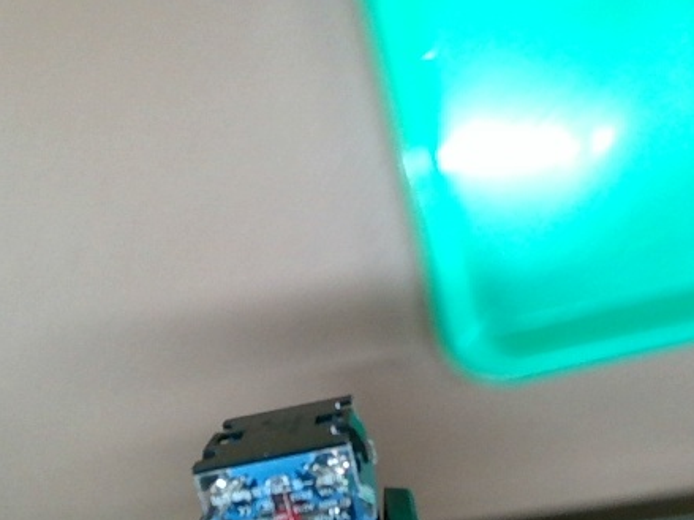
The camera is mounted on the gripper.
Operator: Point to the black-and-blue push-button, then give the depth in centimetres.
Robot: 282,517, 11.7 cm
